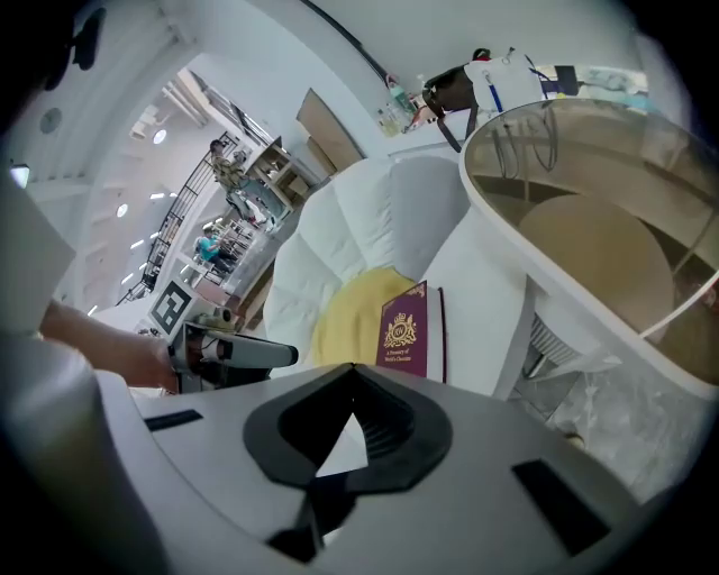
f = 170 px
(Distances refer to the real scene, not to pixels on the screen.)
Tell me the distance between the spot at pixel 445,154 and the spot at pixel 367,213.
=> ~60.1cm
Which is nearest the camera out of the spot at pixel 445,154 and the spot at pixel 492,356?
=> The spot at pixel 492,356 is in front.
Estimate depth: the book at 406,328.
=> Roughly 29.0cm.
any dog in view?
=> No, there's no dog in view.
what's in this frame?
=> A wide-angle gripper view of a white scalloped seat with a yellow cushion and a dark red book, next to a round glass-topped table, with people in the background.
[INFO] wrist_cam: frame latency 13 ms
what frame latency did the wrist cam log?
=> 13 ms
